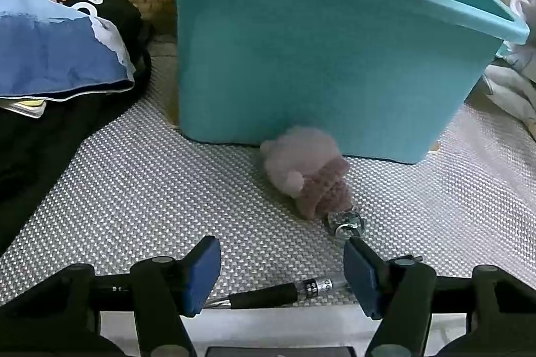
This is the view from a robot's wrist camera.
Q1. What's the actual width across the pink plush keychain at [304, 163]? [cm]
A1. 4.6 cm

Q2. Which of the pen at [296, 291] and the blue cloth at [28, 45] is at the front, depth-wise?
A2. the pen

